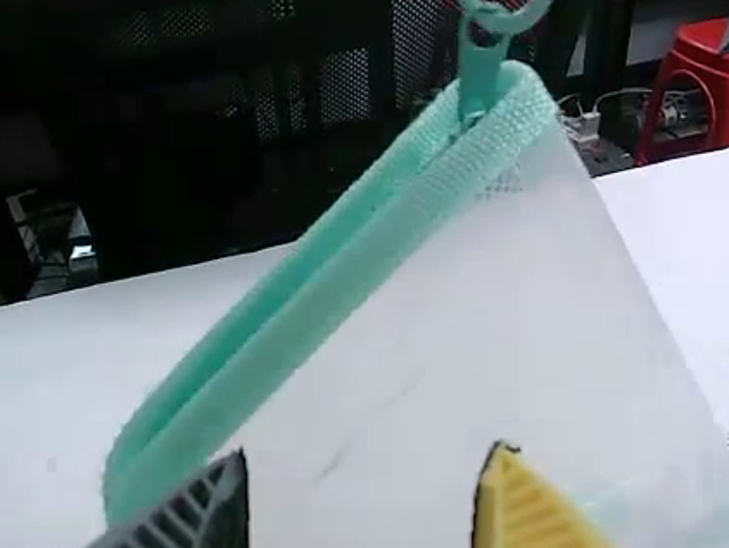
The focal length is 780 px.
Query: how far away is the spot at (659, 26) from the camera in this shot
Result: Roughly 207.3 cm from the viewpoint.
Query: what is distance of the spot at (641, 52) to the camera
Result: Maybe 209.9 cm.
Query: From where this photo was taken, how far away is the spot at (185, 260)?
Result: Its depth is about 69.9 cm.
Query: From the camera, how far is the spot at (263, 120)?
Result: 60.6 cm.
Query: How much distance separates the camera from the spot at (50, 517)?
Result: I'd estimate 35.3 cm.
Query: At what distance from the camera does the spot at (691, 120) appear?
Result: The depth is 185.5 cm.
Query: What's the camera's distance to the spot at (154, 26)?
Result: Estimated at 51.0 cm.
